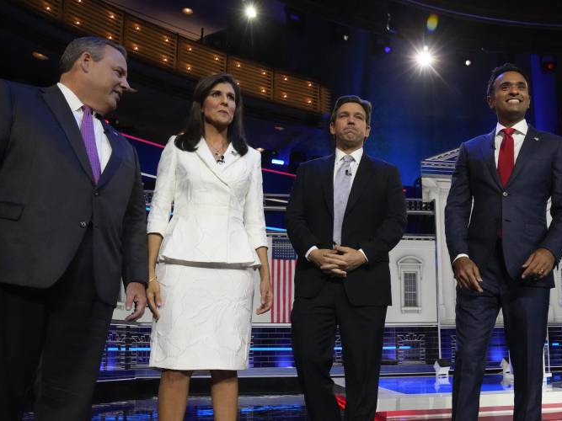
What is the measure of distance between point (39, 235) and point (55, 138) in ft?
1.02

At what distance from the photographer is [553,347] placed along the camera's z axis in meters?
7.59

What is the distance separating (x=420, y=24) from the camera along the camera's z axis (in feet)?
46.1

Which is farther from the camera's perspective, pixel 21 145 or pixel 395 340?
pixel 395 340

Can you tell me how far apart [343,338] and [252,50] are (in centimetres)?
1327

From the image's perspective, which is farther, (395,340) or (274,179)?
(274,179)

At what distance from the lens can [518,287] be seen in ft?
8.26

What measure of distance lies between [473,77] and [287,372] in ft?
37.6

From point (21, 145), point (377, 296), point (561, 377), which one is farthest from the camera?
point (561, 377)

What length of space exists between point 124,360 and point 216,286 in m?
4.09

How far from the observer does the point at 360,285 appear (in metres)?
2.53

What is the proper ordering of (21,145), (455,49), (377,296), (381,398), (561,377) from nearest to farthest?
(21,145) < (377,296) < (381,398) < (561,377) < (455,49)

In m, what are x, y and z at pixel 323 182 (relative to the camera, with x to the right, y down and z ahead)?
(0.21, -0.14, 2.78)

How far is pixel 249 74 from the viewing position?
13.8 meters

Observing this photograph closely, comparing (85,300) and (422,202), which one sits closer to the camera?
(85,300)

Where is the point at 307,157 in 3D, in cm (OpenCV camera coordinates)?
(71, -141, 1520)

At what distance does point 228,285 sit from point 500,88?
5.26 feet

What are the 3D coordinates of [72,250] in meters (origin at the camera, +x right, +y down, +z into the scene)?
(-0.62, 0.12, 1.70)

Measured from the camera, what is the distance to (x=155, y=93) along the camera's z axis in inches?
471

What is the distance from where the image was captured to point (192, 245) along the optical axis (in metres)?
2.34

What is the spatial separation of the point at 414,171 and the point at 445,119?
1619 mm

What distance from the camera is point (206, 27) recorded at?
14628mm

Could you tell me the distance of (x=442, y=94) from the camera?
1502 cm
